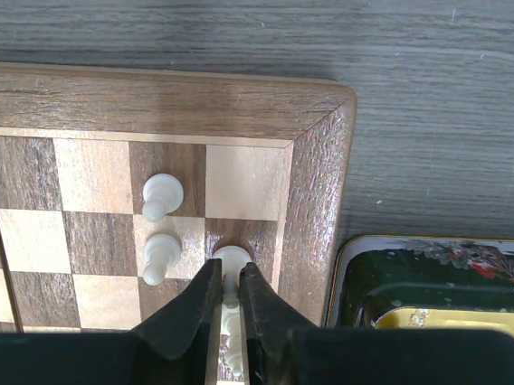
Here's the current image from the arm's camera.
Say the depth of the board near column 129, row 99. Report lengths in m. Somewhere near 0.142 m.
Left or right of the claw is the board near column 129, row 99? Left!
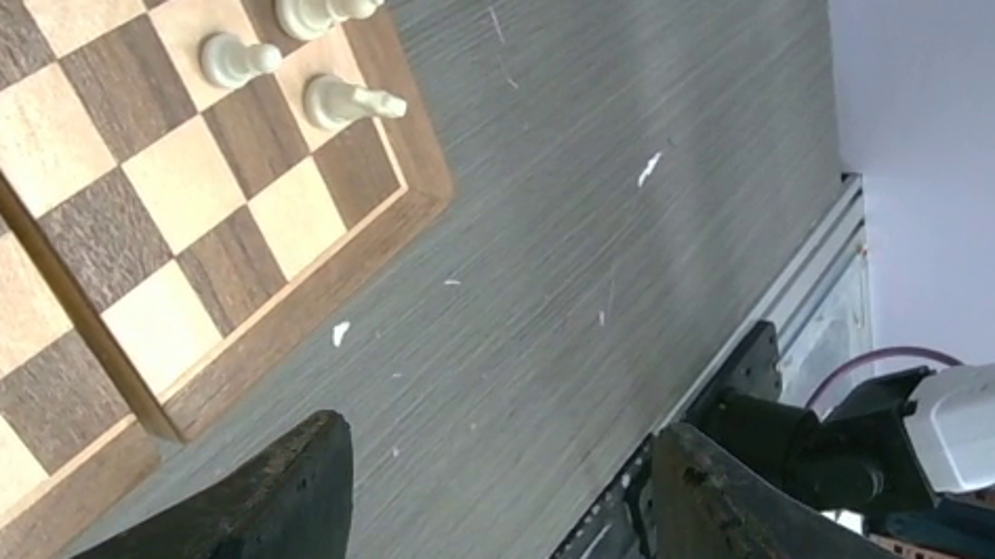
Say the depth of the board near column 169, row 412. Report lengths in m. Somewhere near 0.269 m.
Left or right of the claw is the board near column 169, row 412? Left!
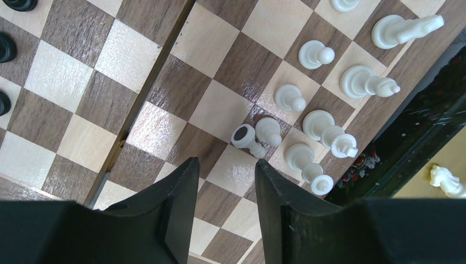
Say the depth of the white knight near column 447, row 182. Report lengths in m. Somewhere near 0.193 m.
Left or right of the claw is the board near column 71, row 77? Left!
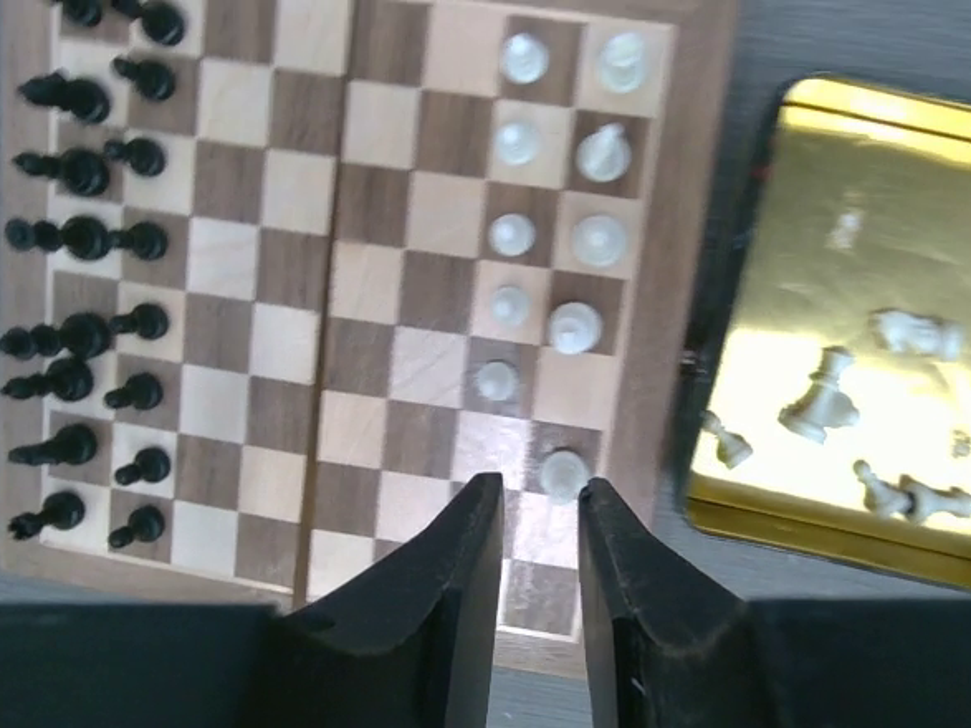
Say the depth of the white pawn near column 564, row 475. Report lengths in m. Somewhere near 0.291 m.
